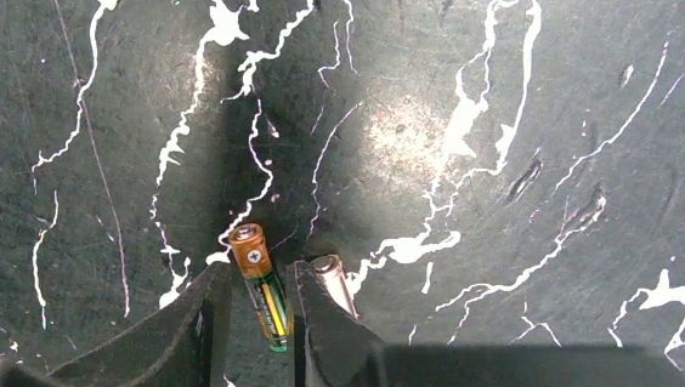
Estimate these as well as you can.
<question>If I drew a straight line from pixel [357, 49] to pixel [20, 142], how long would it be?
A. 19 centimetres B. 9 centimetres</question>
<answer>B</answer>
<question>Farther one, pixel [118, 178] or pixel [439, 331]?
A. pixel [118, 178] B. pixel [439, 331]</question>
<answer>B</answer>
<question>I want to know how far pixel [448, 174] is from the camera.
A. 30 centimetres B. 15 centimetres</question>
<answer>B</answer>
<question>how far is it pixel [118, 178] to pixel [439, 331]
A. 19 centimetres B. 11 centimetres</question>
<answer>B</answer>
